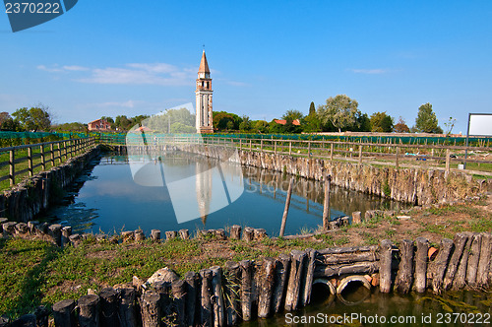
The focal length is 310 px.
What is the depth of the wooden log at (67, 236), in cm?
563.7
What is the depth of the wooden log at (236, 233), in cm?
603.5
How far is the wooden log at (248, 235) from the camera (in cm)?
589.5
